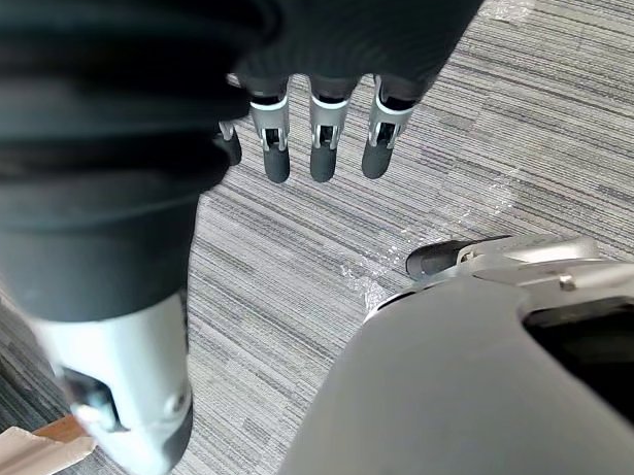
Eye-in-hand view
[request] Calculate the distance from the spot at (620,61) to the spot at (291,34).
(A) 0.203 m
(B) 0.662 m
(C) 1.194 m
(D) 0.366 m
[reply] B
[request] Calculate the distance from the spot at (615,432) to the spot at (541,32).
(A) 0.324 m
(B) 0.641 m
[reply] B
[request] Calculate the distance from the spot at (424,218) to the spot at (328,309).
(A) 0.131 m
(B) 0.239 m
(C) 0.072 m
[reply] B
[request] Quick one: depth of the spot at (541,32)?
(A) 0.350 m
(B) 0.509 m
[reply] B
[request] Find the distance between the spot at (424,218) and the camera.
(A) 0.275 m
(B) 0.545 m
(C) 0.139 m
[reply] B
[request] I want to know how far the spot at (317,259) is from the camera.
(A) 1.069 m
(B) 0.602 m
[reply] B
